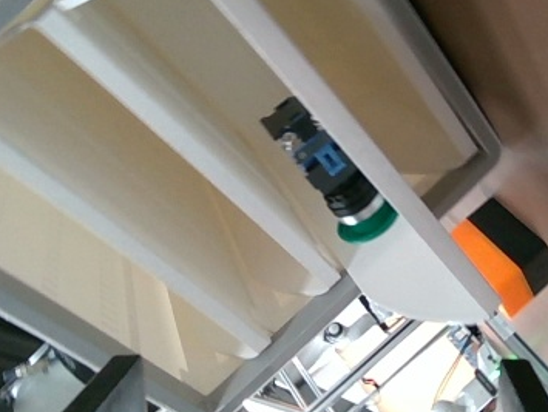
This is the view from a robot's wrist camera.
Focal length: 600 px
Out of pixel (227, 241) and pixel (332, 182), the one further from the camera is pixel (227, 241).
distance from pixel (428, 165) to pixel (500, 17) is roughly 18.3 cm
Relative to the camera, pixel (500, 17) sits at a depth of 26.1 cm.
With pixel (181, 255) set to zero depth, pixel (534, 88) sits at -10.9 cm.
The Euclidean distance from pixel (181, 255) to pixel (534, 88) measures 23.6 cm.
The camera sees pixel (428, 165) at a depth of 43.4 cm.
